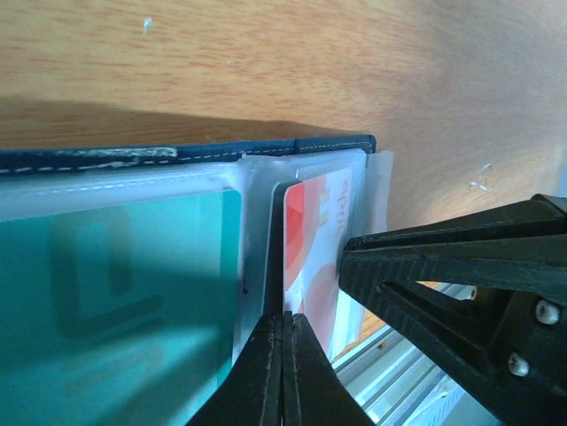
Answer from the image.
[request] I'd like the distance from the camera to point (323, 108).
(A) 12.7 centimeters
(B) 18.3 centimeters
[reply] (A) 12.7 centimeters
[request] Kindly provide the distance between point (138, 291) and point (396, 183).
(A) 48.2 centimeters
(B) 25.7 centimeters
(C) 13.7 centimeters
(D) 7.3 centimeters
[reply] (C) 13.7 centimeters
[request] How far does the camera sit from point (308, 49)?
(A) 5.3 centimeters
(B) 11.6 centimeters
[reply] (B) 11.6 centimeters
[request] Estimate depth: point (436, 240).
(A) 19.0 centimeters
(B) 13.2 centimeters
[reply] (B) 13.2 centimeters
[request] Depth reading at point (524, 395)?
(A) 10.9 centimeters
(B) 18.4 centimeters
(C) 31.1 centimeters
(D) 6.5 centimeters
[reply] (A) 10.9 centimeters
